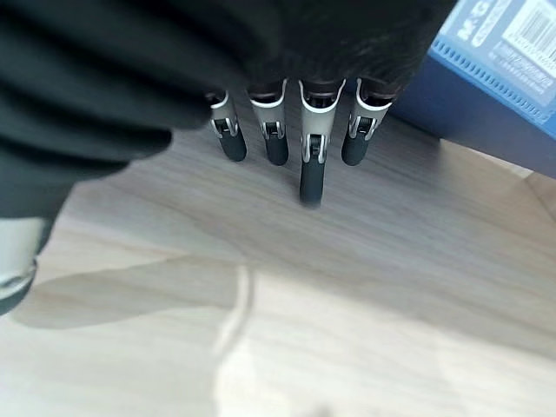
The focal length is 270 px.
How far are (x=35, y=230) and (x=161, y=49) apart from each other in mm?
50

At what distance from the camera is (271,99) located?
129 millimetres

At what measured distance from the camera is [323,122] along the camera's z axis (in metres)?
0.12

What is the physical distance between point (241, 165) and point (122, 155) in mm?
100

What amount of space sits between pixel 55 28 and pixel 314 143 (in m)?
0.10

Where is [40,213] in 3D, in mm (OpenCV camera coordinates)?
(-50, -2, 59)

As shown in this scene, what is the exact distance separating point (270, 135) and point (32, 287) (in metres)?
0.12

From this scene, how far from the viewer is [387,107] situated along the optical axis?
124 mm

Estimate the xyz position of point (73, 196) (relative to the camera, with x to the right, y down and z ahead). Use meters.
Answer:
(-0.076, -0.010, 0.106)

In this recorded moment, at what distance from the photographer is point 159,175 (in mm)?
128

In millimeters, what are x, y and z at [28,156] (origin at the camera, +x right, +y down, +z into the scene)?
(-42, -11, 48)

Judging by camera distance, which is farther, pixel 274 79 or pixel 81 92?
pixel 274 79

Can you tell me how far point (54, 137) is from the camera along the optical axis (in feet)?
0.15

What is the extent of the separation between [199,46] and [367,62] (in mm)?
40

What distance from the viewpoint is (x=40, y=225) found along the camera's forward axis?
0.203ft

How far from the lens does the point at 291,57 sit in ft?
0.20

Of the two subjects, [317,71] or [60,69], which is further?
[317,71]

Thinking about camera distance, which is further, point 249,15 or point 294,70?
point 294,70

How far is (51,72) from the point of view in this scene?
0.04 meters

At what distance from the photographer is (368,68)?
6.6 cm
